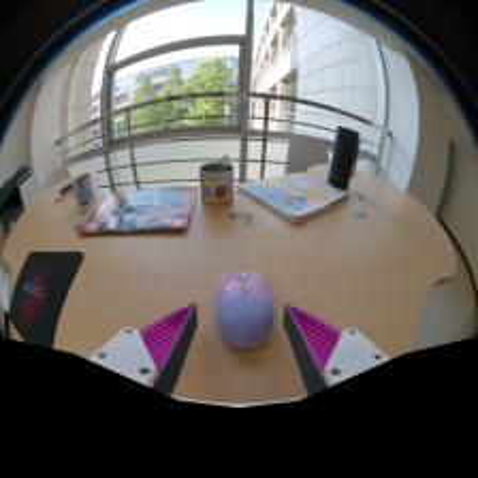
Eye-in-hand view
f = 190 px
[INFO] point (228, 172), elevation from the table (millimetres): 80
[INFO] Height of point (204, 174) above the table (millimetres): 75
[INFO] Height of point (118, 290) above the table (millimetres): 0
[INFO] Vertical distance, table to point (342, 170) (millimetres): 64
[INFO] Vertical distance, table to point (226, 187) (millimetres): 49
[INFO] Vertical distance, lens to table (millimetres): 203
